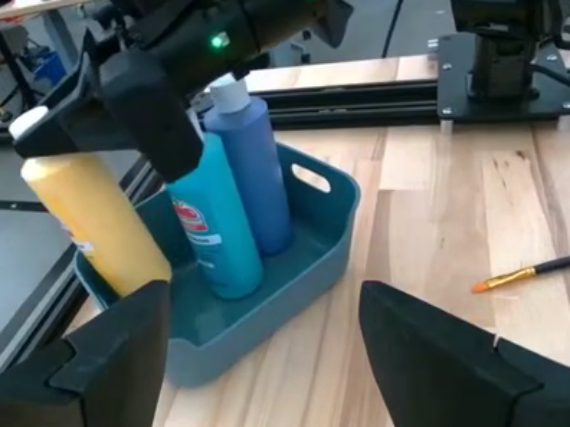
i need the depth for the tall yellow bottle 0.308 m
